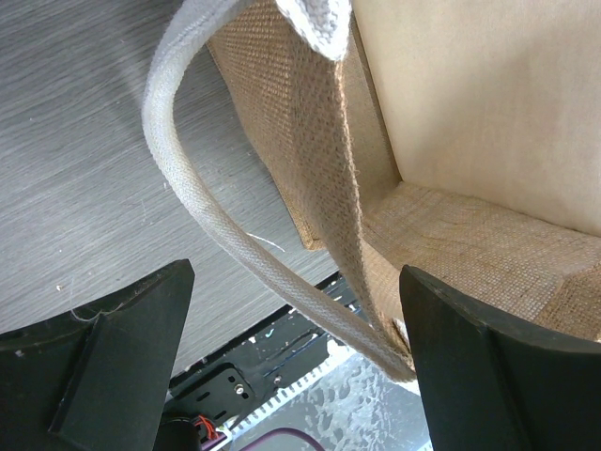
What's the depth to the point at x=369, y=194 in meters?
=> about 0.395 m
How far off is the point at x=155, y=381 from the point at x=30, y=145 in meters?
=> about 0.235 m
The point at x=373, y=46 or the point at x=125, y=68, which one's closer?
=> the point at x=125, y=68
